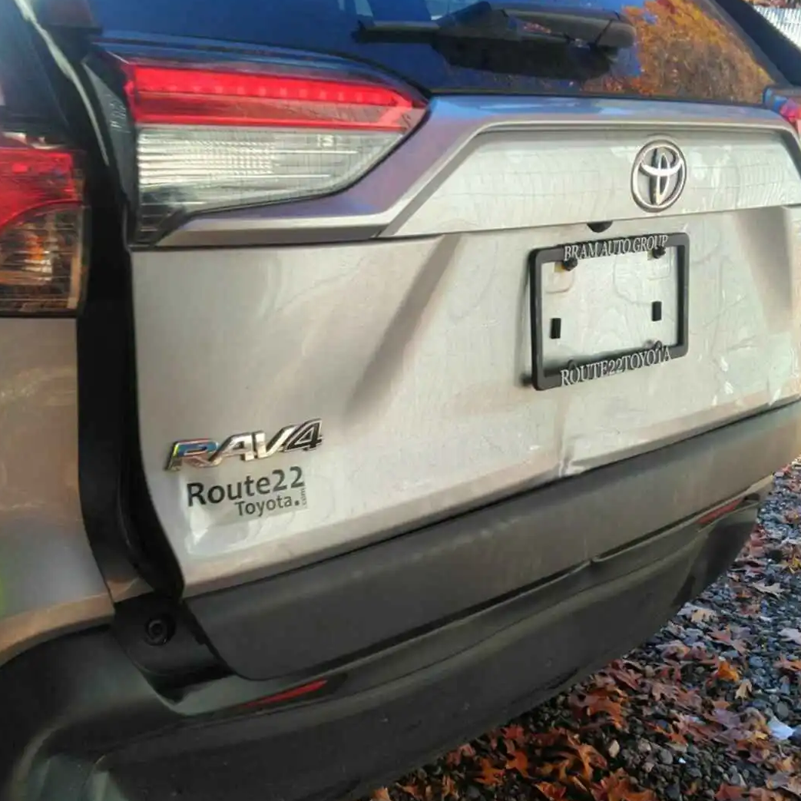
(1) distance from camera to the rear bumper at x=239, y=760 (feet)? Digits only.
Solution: 5.2
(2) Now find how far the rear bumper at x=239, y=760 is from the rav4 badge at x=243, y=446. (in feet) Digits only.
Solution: 1.2
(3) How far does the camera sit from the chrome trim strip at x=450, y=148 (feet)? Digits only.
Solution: 5.0
